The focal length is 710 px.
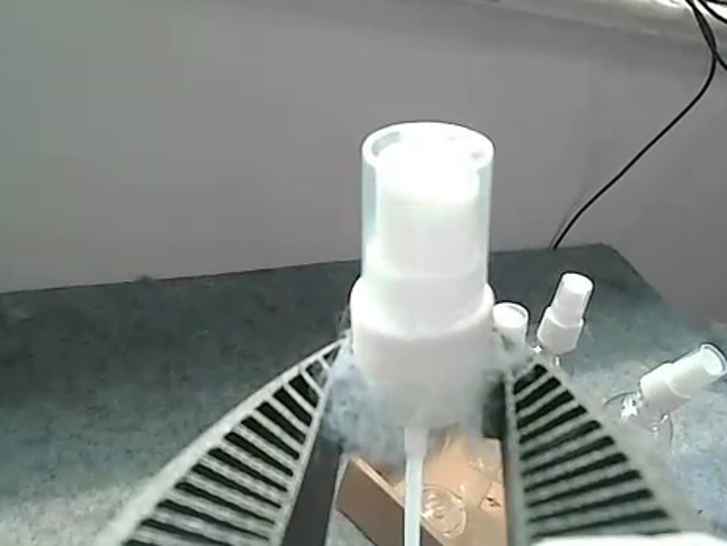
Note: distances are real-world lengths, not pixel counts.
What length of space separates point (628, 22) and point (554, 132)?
0.369 ft

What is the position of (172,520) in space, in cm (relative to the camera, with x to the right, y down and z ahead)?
(-2.4, 3.1, 9.1)

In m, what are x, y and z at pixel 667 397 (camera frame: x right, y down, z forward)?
(0.161, 0.066, 0.371)

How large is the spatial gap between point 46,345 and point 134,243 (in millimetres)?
87

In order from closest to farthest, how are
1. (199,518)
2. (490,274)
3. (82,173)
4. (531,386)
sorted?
(199,518) < (531,386) < (82,173) < (490,274)

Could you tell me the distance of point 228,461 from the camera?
0.10 m

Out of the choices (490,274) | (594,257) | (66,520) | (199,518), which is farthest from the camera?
(594,257)

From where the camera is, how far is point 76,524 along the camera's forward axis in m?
0.36

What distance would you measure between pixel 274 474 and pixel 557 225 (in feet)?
2.24

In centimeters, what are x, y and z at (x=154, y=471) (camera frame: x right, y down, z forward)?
(-11.4, 10.9, 39.9)

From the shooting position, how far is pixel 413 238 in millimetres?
103

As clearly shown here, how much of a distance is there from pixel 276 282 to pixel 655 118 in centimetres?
43.0

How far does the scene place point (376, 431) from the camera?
0.378ft

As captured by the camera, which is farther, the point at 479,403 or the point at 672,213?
the point at 672,213

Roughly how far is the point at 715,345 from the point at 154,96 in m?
0.59

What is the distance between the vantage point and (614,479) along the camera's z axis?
9.3cm

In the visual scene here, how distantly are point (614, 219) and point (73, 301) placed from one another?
0.57m

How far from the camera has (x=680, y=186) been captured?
0.82m

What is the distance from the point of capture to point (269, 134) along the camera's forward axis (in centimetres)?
49.6

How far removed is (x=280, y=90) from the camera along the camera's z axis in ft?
1.58

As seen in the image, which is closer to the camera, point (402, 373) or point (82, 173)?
point (402, 373)

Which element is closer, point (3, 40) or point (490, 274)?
point (3, 40)

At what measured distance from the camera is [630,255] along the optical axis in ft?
2.82
